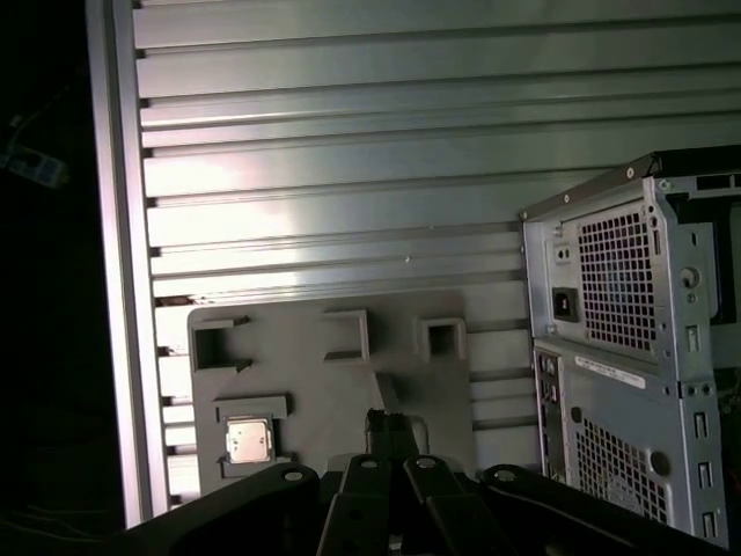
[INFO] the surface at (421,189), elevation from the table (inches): 0.0
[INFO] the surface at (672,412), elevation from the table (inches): 6.5
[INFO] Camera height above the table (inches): 14.4
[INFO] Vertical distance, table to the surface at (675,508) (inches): 6.3
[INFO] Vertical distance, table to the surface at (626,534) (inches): 11.2
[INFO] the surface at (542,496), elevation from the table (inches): 10.6
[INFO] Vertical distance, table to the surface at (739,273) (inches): 6.0
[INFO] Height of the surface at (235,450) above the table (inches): 0.7
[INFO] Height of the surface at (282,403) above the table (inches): 0.6
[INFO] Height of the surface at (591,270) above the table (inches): 3.0
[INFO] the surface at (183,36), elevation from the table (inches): 0.0
